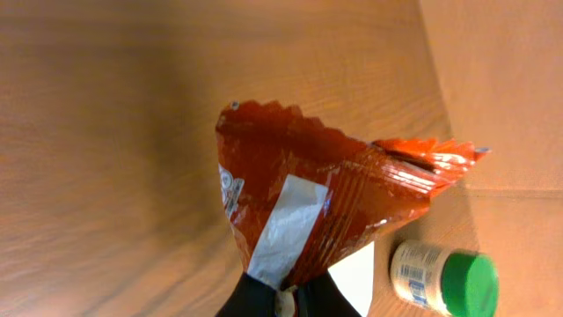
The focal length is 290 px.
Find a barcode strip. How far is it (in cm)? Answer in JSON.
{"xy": [411, 272], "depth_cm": 31.1}
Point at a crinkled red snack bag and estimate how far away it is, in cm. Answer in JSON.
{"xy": [319, 187], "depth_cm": 6.2}
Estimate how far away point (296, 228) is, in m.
0.060
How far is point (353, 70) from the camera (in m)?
0.337
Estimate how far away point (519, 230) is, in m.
0.412
